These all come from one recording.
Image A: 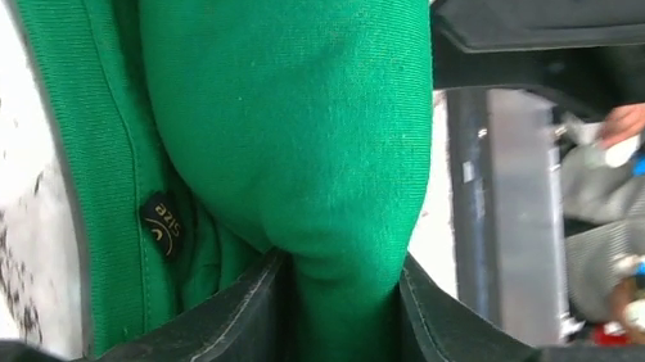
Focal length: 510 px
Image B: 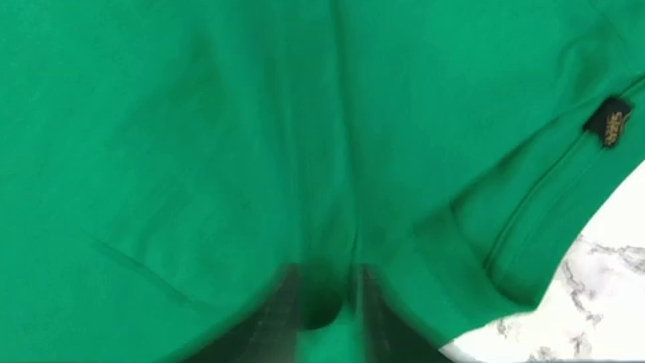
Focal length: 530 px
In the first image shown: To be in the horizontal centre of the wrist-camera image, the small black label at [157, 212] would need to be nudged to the right.
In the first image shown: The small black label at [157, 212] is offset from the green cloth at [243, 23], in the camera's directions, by 2.8 cm left, 4.1 cm down and 2.4 cm forward.
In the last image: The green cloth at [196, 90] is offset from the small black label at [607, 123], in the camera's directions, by 15.9 cm left, 1.5 cm up and 1.0 cm forward.
